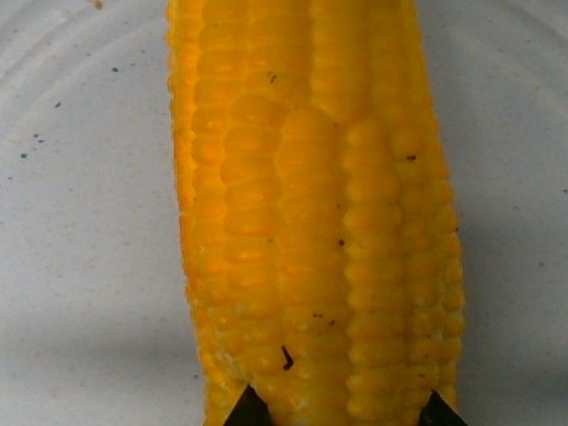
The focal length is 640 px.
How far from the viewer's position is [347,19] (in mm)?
90

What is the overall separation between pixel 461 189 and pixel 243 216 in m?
0.060

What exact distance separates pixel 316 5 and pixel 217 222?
33 millimetres

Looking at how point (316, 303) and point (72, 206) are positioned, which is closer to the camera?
point (316, 303)

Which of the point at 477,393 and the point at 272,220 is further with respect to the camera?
the point at 477,393

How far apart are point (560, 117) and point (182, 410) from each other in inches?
3.89

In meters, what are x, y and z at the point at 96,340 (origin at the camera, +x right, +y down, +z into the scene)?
(-0.041, 0.028, 0.137)

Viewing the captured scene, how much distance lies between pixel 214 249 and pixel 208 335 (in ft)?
0.044

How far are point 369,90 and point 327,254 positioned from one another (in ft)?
0.077

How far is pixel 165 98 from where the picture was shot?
136 millimetres

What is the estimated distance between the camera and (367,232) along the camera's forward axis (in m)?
0.085

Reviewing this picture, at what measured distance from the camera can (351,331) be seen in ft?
0.276

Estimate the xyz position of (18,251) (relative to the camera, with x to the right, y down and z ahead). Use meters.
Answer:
(-0.059, 0.008, 0.138)

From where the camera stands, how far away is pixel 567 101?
0.127m

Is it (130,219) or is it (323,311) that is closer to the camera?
(323,311)

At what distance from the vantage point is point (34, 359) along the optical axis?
0.138m

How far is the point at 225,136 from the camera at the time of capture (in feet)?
0.295

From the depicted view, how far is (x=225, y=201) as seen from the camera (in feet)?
0.292

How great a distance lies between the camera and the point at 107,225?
13.7 cm

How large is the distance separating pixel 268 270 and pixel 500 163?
0.215 feet

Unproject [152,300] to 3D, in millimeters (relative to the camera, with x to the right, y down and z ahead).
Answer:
(-28, 19, 136)
